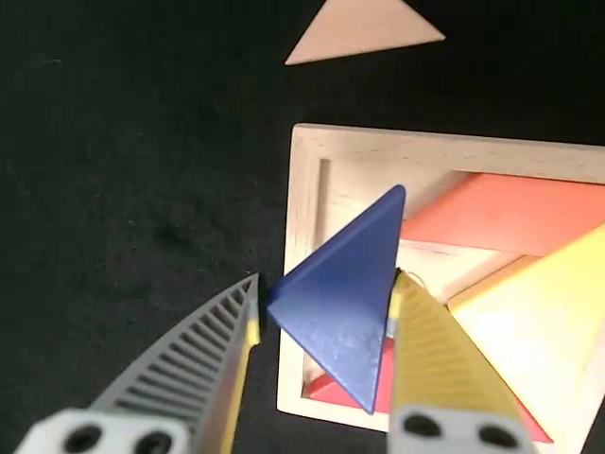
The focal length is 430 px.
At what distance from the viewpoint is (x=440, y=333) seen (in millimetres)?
101

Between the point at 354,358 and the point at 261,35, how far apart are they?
4.16 inches

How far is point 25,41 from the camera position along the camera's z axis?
6.20 inches

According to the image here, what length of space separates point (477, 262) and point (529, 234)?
2.0 centimetres

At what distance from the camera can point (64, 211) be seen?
180mm

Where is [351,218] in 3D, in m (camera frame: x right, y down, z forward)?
(0.021, -0.001, 0.155)

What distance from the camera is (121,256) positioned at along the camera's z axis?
0.183m

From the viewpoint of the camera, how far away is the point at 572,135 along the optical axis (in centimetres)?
13.3

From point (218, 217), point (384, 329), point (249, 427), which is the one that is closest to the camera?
point (384, 329)

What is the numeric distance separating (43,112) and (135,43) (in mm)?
48

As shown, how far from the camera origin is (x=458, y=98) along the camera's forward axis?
5.36 inches

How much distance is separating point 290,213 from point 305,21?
63mm

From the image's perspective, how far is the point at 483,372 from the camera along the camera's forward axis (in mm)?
88

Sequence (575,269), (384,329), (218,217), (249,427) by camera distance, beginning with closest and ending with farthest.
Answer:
(384,329) < (575,269) < (218,217) < (249,427)

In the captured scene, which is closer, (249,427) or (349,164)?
(349,164)

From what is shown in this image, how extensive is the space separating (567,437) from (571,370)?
3.1cm

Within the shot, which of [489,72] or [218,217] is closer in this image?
[489,72]

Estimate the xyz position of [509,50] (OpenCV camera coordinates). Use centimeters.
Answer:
(6.5, -5.1, 12.9)

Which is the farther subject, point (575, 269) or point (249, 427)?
point (249, 427)

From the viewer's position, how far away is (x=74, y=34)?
153mm

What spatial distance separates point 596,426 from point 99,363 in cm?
21.5

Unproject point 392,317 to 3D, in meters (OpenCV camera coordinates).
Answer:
(0.028, 0.027, 0.119)

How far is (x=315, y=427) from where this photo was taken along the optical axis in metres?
0.194
